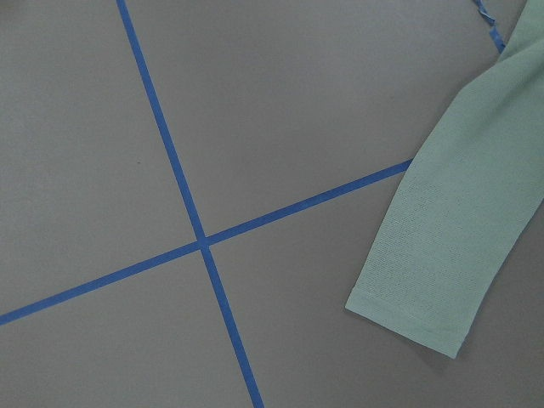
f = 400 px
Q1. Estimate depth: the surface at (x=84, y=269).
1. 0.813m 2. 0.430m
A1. 2. 0.430m

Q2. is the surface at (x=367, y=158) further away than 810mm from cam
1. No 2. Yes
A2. 1. No

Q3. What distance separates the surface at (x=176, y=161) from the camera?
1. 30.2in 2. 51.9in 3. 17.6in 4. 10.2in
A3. 3. 17.6in

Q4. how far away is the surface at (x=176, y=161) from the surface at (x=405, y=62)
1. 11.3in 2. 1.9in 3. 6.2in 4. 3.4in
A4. 1. 11.3in

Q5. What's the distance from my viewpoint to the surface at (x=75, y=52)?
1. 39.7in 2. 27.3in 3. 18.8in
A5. 3. 18.8in

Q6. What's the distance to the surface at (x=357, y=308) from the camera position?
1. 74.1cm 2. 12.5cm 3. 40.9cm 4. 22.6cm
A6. 3. 40.9cm

